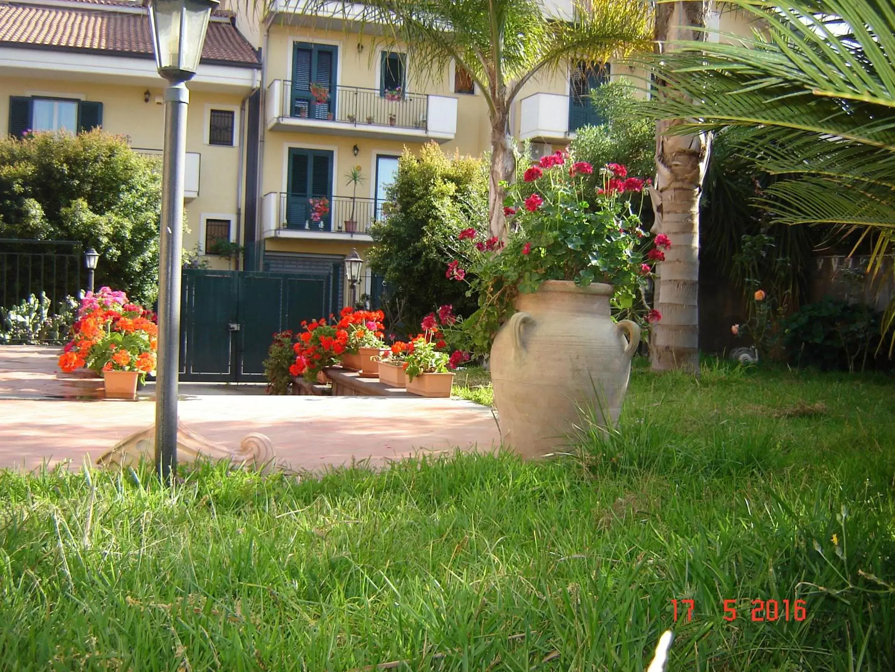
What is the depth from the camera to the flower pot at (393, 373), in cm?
939.8
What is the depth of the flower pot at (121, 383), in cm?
760.9
